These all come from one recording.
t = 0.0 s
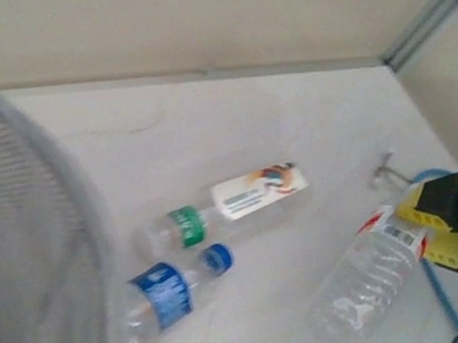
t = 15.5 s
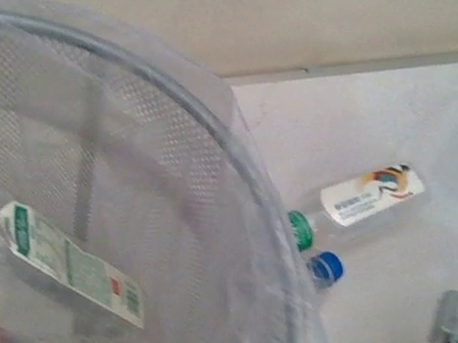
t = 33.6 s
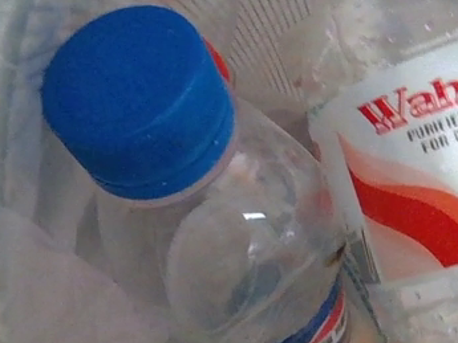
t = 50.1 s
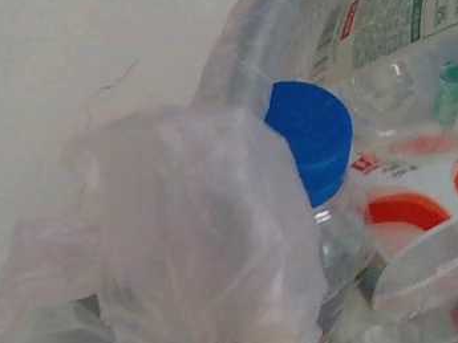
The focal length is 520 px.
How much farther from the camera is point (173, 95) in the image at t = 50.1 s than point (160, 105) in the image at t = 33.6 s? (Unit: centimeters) 37.7
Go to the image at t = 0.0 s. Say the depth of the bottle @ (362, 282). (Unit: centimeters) 51.4
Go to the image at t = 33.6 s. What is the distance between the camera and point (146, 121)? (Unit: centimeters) 8.2
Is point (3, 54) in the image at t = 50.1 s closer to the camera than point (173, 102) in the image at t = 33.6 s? no
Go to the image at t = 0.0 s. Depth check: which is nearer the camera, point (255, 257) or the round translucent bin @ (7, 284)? round translucent bin @ (7, 284)
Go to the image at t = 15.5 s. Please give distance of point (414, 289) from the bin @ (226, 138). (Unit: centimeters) 40.4
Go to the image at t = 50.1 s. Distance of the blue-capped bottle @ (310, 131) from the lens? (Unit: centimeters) 12.8
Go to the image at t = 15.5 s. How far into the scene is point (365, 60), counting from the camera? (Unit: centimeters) 76.7
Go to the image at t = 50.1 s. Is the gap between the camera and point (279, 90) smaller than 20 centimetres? yes
